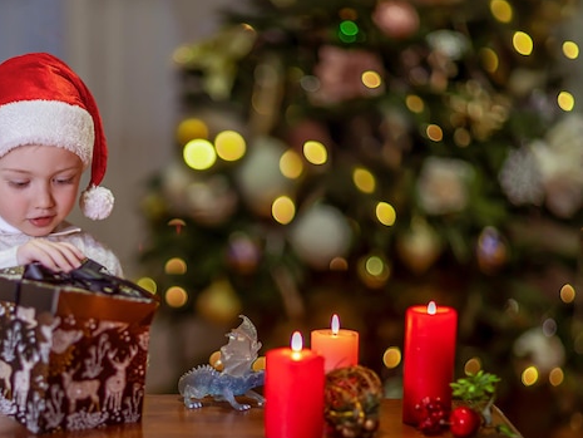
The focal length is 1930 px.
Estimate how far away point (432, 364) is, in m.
2.413
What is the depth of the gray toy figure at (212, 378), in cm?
249.2
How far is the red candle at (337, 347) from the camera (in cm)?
245.6
